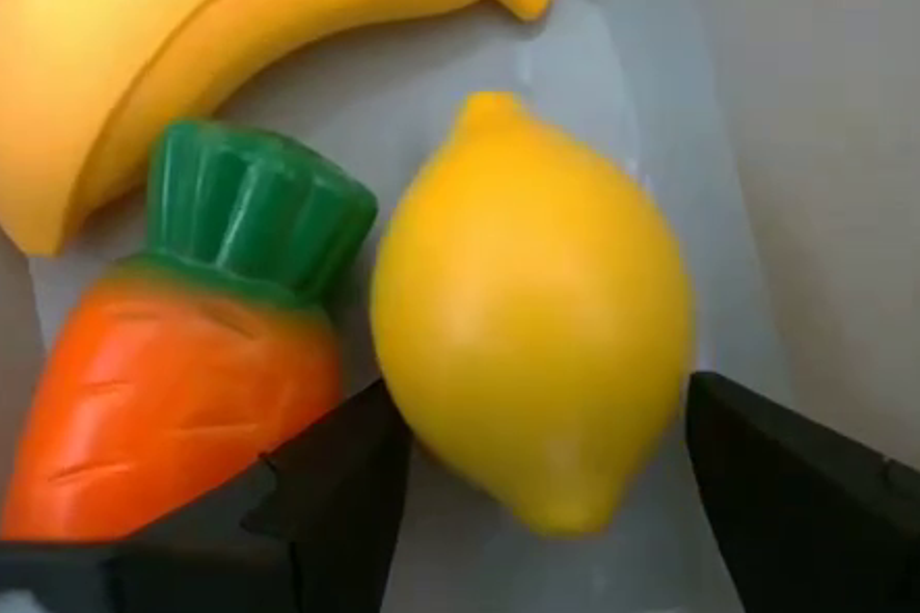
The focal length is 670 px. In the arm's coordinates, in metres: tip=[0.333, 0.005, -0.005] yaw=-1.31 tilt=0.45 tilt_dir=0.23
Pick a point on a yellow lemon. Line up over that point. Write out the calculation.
Yellow lemon: pixel (532, 289)
Spot straight below the gripper: (548, 401)
Error right in the picture ~ -0.006 m
Error up in the picture ~ 0.015 m
Picture right, in the arm's axes = (cos(yaw), sin(yaw)) = (cos(-1.31), sin(-1.31)) = (0.258, -0.966)
Picture up, in the arm's axes = (-sin(yaw), cos(yaw)) = (0.966, 0.258)
Move = error right * picture right + error up * picture up = -0.006 * (0.258, -0.966) + 0.015 * (0.966, 0.258) = (0.013, 0.010) m
New position = tip + move = (0.333, 0.005) + (0.013, 0.010) = (0.346, 0.015) m
Distance to move = sqrt(0.013**2 + 0.010**2) = 0.016 m
Lined up before moving (within 0.02 m)? 0.016 < 0.02, so yes
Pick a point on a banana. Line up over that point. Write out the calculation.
Banana: pixel (144, 3)
Spot straight below the gripper: (548, 401)
Error right in the picture ~ -0.055 m
Error up in the picture ~ 0.052 m
Picture right, in the arm's axes = (cos(yaw), sin(yaw)) = (cos(-1.31), sin(-1.31)) = (0.258, -0.966)
Picture up, in the arm's axes = (-sin(yaw), cos(yaw)) = (0.966, 0.258)
Move = error right * picture right + error up * picture up = -0.055 * (0.258, -0.966) + 0.052 * (0.966, 0.258) = (0.036, 0.067) m
New position = tip + move = (0.333, 0.005) + (0.036, 0.067) = (0.369, 0.072) m
Distance to move = sqrt(0.036**2 + 0.067**2) = 0.076 m
Lined up before moving (within 0.02 m)? 0.076 >= 0.02, so no
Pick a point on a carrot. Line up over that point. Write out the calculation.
Carrot: pixel (192, 366)
Spot straight below the gripper: (548, 401)
Error right in the picture ~ -0.047 m
Error up in the picture ~ 0.006 m
Picture right, in the arm's axes = (cos(yaw), sin(yaw)) = (cos(-1.31), sin(-1.31)) = (0.258, -0.966)
Picture up, in the arm's axes = (-sin(yaw), cos(yaw)) = (0.966, 0.258)
Move = error right * picture right + error up * picture up = -0.047 * (0.258, -0.966) + 0.006 * (0.966, 0.258) = (-0.006, 0.047) m
New position = tip + move = (0.333, 0.005) + (-0.006, 0.047) = (0.327, 0.052) m
Distance to move = sqrt((-0.006)**2 + 0.047**2) = 0.047 m
Lined up before moving (within 0.02 m)? 0.047 >= 0.02, so no
